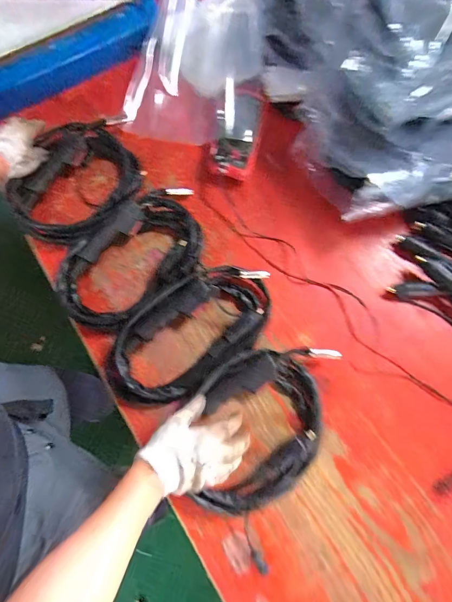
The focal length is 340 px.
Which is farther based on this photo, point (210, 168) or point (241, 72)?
point (241, 72)

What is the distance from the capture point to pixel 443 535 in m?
0.571

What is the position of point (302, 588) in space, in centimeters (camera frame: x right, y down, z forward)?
(12.5, 47.1, 55.0)

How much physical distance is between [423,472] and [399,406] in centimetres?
11.6

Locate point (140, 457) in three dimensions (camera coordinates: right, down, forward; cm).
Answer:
(-11.9, 21.9, 46.9)

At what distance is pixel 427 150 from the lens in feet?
1.968

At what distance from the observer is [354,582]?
559 mm

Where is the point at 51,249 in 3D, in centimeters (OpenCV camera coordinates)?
(-35.9, -10.7, 69.1)

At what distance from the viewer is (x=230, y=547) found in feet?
1.874

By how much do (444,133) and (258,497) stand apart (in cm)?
70.1

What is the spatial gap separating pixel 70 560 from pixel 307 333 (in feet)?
1.620

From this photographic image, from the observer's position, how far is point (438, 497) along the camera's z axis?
1.923 ft

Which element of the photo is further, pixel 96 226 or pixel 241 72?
pixel 241 72

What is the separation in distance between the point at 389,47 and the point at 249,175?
1.027ft

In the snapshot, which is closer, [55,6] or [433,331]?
[433,331]

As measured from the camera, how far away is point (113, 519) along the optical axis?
0.398m

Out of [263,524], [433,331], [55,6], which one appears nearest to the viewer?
[263,524]

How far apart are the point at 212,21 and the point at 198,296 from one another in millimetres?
663

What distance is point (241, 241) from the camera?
714 millimetres

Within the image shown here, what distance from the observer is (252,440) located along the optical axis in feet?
2.029

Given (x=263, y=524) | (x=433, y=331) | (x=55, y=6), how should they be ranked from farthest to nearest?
(x=55, y=6) > (x=433, y=331) > (x=263, y=524)

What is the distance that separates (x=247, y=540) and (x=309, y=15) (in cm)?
92.0

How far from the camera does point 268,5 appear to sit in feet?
2.155
